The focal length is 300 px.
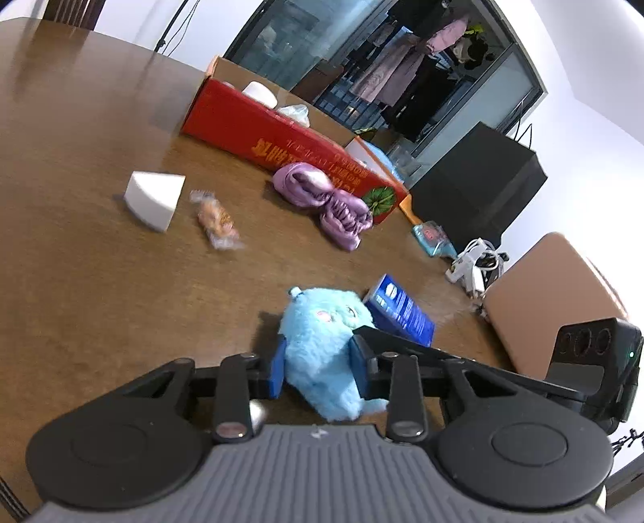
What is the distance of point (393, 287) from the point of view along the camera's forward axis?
0.268m

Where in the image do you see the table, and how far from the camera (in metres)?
(101, 281), 0.123 metres

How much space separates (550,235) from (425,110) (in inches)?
125.56

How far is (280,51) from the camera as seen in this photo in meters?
1.600

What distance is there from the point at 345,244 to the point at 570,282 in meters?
0.403

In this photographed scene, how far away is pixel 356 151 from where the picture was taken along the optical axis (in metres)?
0.547

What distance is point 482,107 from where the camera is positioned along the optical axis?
205.0 cm

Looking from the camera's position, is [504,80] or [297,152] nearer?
[297,152]

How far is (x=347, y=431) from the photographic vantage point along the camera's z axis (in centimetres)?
6.0

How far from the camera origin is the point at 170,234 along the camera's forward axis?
0.178 meters

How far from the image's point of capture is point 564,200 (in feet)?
6.309

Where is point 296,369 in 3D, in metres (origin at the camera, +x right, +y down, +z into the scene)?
(-0.012, 0.048, 0.139)

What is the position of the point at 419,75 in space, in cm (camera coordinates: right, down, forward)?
(109.7, -215.5, 270.1)

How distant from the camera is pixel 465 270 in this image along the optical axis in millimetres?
511

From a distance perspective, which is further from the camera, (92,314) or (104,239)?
(104,239)

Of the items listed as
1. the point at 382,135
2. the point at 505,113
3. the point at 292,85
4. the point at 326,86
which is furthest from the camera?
the point at 382,135

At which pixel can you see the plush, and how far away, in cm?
[322, 334], 14.6 cm

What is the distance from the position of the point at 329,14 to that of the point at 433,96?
75.26 inches

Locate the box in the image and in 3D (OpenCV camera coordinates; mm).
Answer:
(258, 136), at (-69, -145, 304)

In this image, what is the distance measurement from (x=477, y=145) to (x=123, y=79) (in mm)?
756
